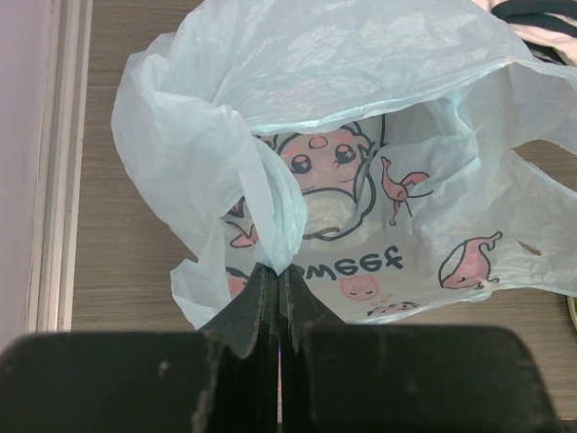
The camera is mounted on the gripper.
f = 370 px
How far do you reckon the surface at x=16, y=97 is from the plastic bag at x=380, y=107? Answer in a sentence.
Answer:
The segment joining the surface at x=16, y=97 and the plastic bag at x=380, y=107 has a length of 40.5 cm.
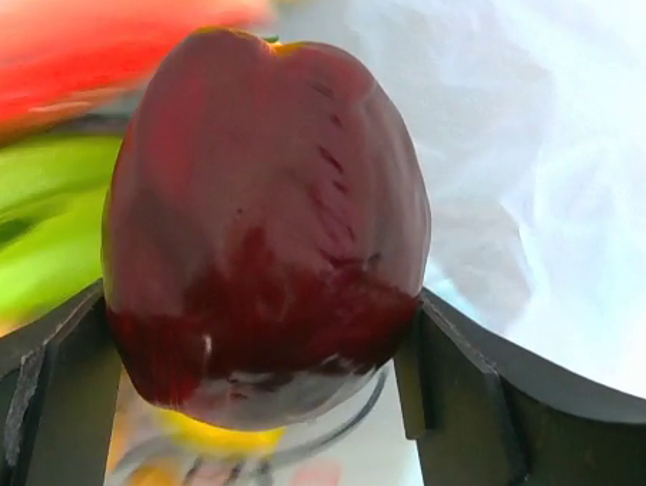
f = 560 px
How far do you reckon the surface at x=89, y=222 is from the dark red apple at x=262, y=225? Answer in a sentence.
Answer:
The segment joining the surface at x=89, y=222 and the dark red apple at x=262, y=225 has a length of 12.1 cm.
